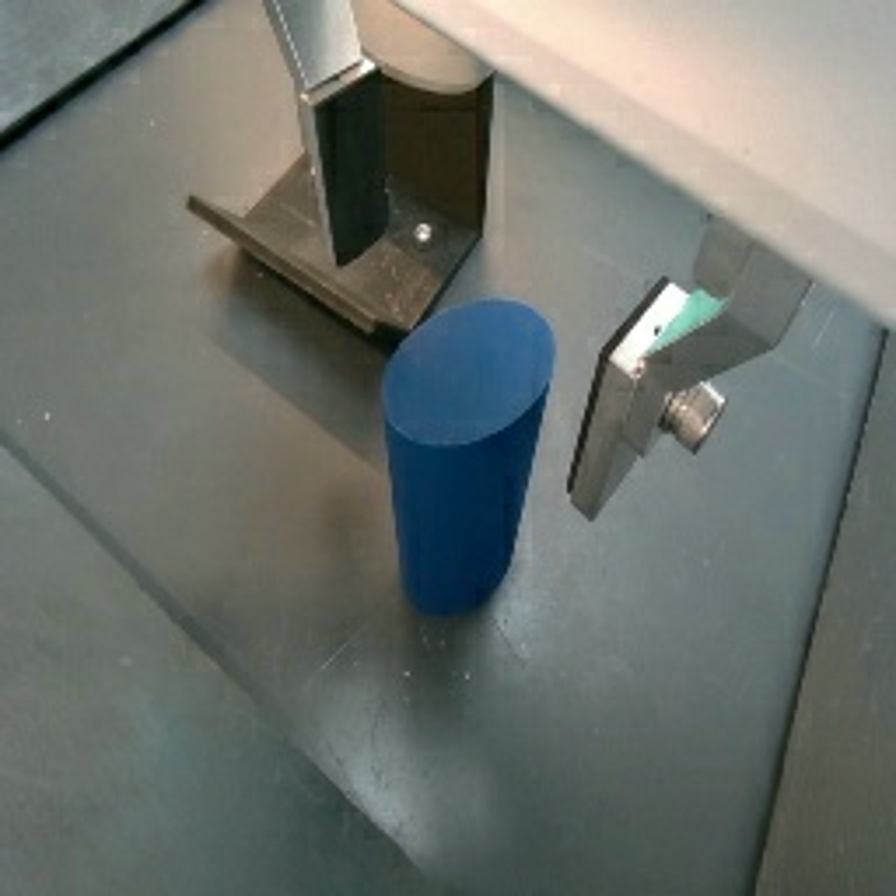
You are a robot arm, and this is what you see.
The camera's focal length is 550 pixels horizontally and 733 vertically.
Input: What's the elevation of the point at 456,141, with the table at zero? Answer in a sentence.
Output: It's 4.3 centimeters up.
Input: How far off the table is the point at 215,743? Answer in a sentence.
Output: Its height is 2.7 centimeters.
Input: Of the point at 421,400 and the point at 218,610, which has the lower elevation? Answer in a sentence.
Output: The point at 218,610 is lower.
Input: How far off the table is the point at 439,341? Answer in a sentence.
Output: Its height is 10.0 centimeters.
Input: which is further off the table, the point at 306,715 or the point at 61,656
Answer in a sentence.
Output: It's the point at 61,656.
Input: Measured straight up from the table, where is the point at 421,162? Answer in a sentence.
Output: It's 2.5 centimeters up.
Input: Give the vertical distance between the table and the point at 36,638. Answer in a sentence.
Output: It's 4.1 centimeters up.
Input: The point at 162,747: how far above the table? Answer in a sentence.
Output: It's 3.5 centimeters up.
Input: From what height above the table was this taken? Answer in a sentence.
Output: The camera is at 22.3 centimeters.
